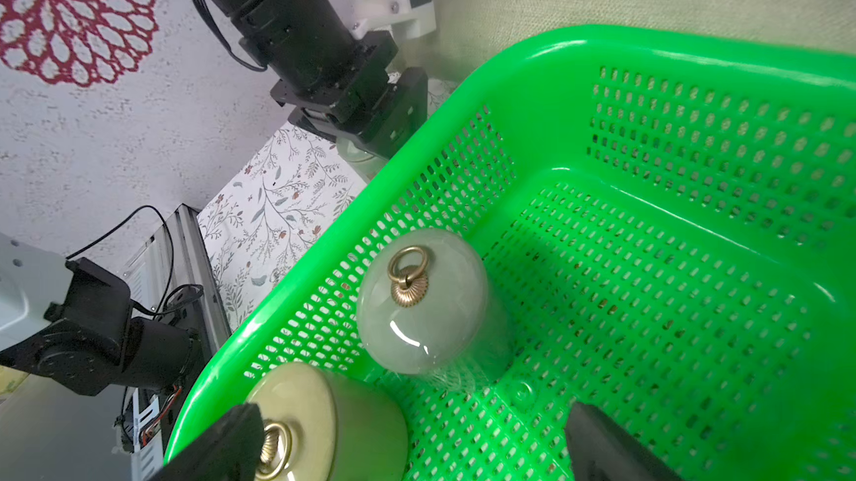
**Question:** How far left/right, up/down and in/out from the fingertips is the green basket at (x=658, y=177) in mm?
**Answer:** Right by 165 mm, up by 22 mm, forward by 157 mm

